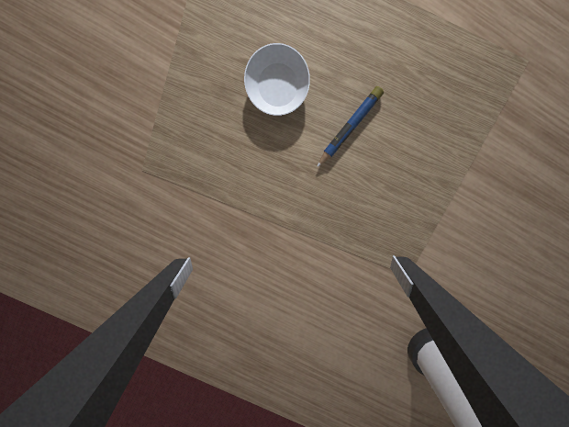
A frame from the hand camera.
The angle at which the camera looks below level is 78 deg.
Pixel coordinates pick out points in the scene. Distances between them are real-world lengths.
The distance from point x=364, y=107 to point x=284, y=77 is 11.8 cm.
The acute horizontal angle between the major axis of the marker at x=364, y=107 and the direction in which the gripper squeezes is 51 deg.
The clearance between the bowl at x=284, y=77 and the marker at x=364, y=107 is 6.6 cm.
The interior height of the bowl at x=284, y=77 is 2.1 cm.
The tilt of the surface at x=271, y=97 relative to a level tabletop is 0 deg.
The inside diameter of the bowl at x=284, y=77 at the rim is 8.4 cm.
